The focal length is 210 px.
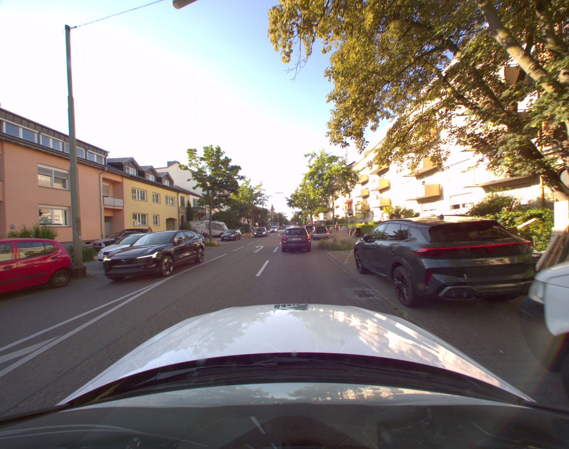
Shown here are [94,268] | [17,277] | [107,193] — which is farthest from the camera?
[107,193]

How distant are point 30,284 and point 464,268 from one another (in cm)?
988

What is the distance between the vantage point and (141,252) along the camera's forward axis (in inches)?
276

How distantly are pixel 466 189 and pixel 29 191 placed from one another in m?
33.0

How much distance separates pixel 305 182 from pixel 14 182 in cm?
1952

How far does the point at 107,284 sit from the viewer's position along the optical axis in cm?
658

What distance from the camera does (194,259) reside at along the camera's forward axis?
8984 millimetres

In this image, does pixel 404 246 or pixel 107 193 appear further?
pixel 107 193

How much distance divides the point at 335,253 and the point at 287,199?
3576 cm

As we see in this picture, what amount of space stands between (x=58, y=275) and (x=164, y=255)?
2861mm

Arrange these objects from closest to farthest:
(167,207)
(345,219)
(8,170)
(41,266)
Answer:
(41,266) → (8,170) → (167,207) → (345,219)

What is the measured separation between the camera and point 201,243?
9.88 m

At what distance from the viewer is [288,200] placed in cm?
4495

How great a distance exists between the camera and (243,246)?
18.2 m

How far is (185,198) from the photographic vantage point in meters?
37.6

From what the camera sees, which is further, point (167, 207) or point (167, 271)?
point (167, 207)

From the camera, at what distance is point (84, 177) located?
19.1 m

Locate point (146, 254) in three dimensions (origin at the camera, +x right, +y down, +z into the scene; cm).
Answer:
(-465, 102, 699)

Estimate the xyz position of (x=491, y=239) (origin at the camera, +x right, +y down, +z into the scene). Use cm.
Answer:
(307, 25, 321)

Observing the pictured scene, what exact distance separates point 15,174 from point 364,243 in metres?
22.5

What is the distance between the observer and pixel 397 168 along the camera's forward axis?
1044cm

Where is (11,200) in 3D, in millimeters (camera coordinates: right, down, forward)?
(-18362, -1484, 14088)

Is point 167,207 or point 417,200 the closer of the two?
point 417,200
